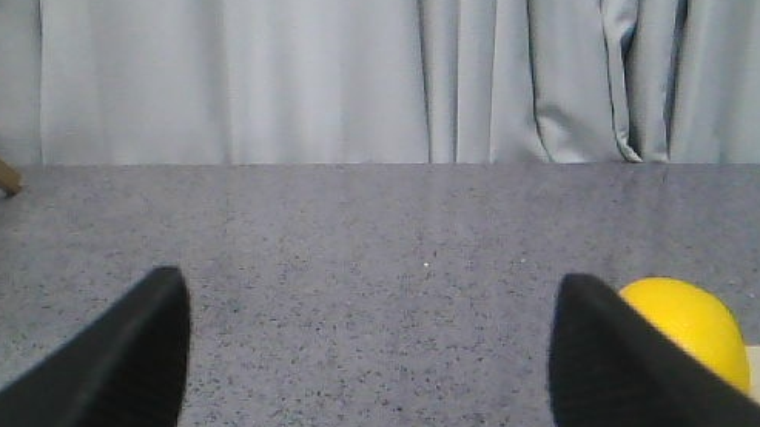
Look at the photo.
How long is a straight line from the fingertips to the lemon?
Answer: About 27.1 centimetres
